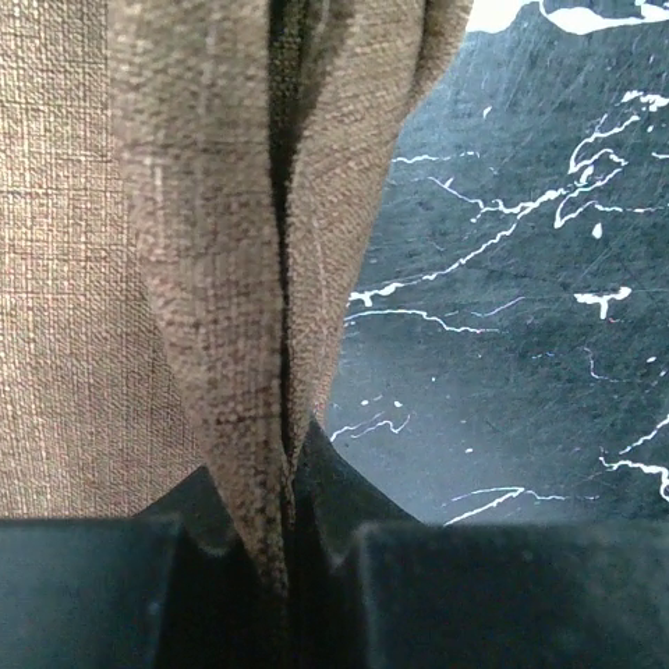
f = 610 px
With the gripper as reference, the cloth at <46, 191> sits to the left.
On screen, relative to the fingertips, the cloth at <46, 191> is higher.
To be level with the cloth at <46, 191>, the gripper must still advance 1.0 centimeters.
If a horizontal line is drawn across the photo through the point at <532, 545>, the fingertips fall above it.
